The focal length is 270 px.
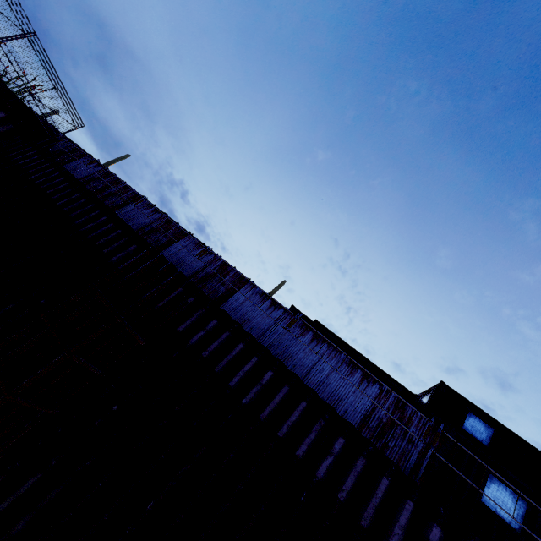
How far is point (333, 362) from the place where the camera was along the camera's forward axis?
357 inches

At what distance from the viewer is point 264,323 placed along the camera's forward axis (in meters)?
9.90

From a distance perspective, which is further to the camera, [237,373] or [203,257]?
[203,257]

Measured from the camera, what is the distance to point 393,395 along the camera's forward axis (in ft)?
27.7

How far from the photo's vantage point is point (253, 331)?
31.8 feet

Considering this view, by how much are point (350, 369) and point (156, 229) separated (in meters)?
10.3

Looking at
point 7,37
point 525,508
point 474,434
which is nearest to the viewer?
point 525,508

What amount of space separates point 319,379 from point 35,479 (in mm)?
7065

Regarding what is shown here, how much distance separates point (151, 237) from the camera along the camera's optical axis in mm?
12516

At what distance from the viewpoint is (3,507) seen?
495cm

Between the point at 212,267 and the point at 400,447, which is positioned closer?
the point at 400,447

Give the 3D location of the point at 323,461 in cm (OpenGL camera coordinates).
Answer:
(106, -381, -540)

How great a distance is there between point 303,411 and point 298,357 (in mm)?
3209

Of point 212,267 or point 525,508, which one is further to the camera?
point 212,267

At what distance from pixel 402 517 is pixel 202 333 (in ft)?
17.9

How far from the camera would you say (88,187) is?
1475 cm

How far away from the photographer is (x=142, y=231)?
12719 millimetres

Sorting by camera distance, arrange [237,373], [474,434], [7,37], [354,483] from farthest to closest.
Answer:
[7,37] > [474,434] > [237,373] > [354,483]

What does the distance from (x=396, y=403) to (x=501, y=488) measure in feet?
9.80

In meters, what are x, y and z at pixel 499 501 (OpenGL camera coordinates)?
(5.87, -5.93, -6.94)

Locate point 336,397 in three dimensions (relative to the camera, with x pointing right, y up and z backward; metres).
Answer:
(2.03, -3.95, -8.40)

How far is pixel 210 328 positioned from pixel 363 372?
529 centimetres

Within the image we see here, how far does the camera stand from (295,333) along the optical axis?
965 centimetres
